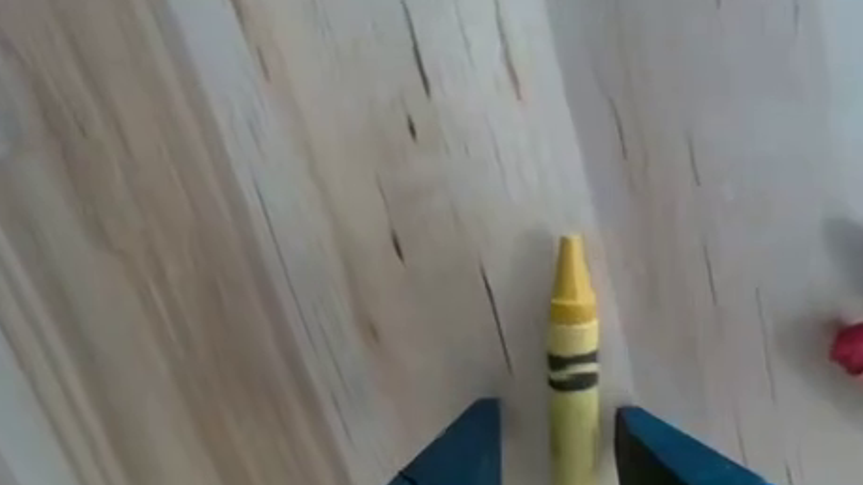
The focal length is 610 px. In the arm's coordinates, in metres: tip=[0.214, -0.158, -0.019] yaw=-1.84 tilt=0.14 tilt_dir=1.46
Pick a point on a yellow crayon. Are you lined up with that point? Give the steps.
Yellow crayon: pixel (568, 438)
Where the gripper would land: (577, 429)
Gap right in the image ≈ 0.000 m
Gap up in the image ≈ 0.005 m
Image right, in the arm's axes = (cos(yaw), sin(yaw)) = (cos(-1.84), sin(-1.84)) = (-0.266, -0.964)
Image up, in the arm's axes = (-sin(yaw), cos(yaw)) = (0.964, -0.266)
Move = gap right · image right + gap up · image up = 0.000 · (-0.266, -0.964) + 0.005 · (0.964, -0.266) = (0.005, -0.001) m
Target = tip + move = (0.214, -0.158) + (0.005, -0.001) = (0.219, -0.159) m
Length of the move = √(0.005² + (-0.001)²) = 0.005 m
Lined up (within 0.02 m)? 0.005 < 0.02, so yes
